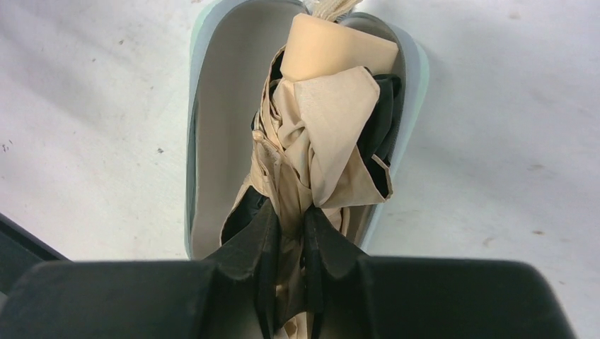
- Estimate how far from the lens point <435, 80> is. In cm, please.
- 17.6 cm
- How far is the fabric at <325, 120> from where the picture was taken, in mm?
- 110 mm
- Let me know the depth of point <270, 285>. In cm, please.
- 8.4 cm
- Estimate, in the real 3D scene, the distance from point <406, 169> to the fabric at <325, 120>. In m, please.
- 0.113 m
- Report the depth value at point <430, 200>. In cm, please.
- 20.6 cm
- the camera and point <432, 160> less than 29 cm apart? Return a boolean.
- True
